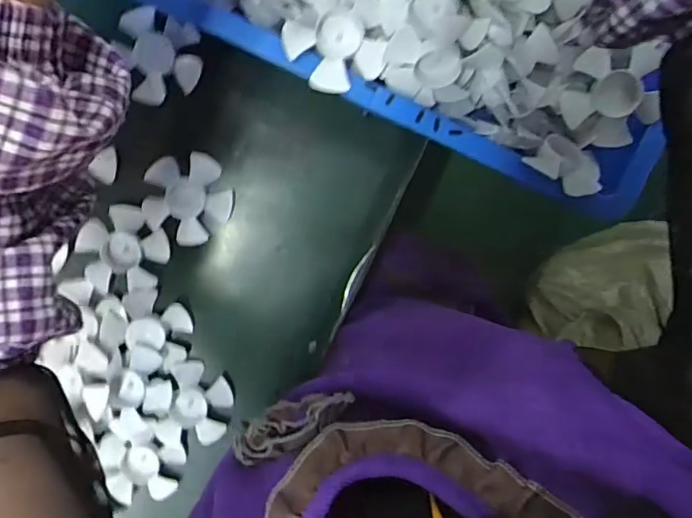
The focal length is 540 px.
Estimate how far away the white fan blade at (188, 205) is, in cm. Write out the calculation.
Endpoints: (192, 152), (192, 246)
Real size ≈ 7.8 cm
Size in pixels = 246 - 152 = 94 px
Depth = focal length × real size / size in pixels = 540 × 7.8 / 94 = 44.8 cm
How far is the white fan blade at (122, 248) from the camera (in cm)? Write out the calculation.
Endpoints: (97, 289), (161, 227)
Real size ≈ 7.2 cm
Size in pixels = √((161 - 97)² + (289 - 227)²) = 89 px
Depth = focal length × real size / size in pixels = 540 × 7.2 / 89 = 43.7 cm
